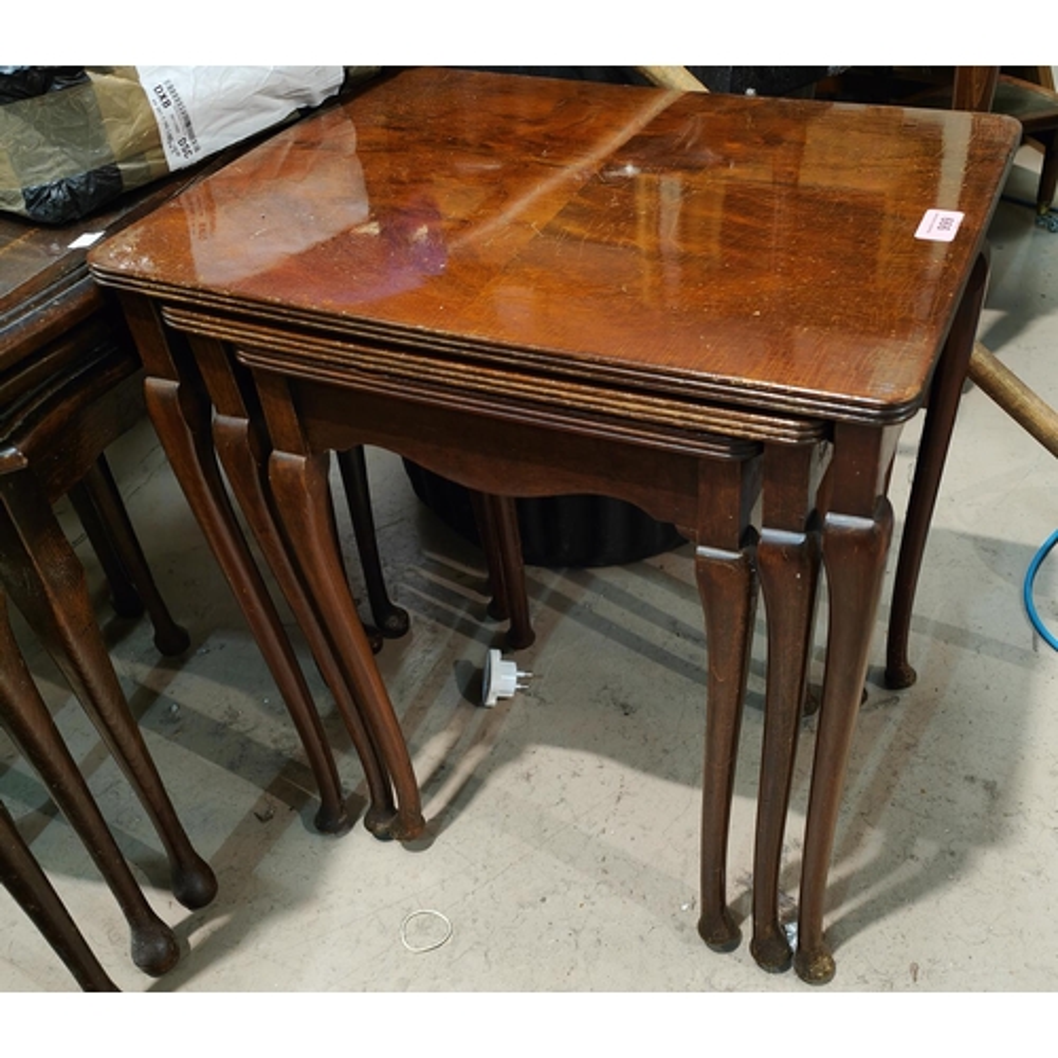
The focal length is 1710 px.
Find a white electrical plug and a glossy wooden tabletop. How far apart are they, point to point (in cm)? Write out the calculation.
White electrical plug: pixel (500, 680), depth: about 137.4 cm
Glossy wooden tabletop: pixel (599, 233), depth: about 98.3 cm
Difference across the image: about 29.8 cm
Depth difference = 137.4 - 98.3 = 39.1 cm
Straight-line distance = sqrt(difference across the image^2 + depth difference^2) = sqrt(29.8^2 + 39.1^2) = 49.2 cm
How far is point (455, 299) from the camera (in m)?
0.932
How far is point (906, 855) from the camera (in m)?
1.229
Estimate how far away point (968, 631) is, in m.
1.395
